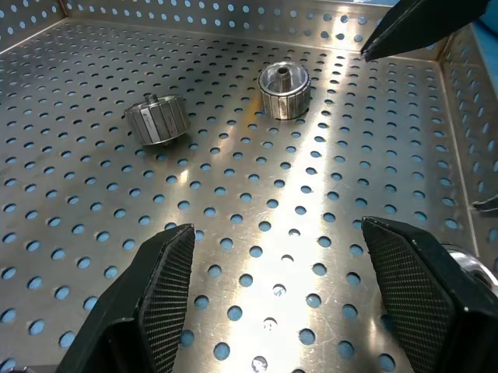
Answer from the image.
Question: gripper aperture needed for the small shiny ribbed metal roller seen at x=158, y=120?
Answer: About 35 millimetres

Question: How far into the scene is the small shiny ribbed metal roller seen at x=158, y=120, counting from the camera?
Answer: About 178 millimetres

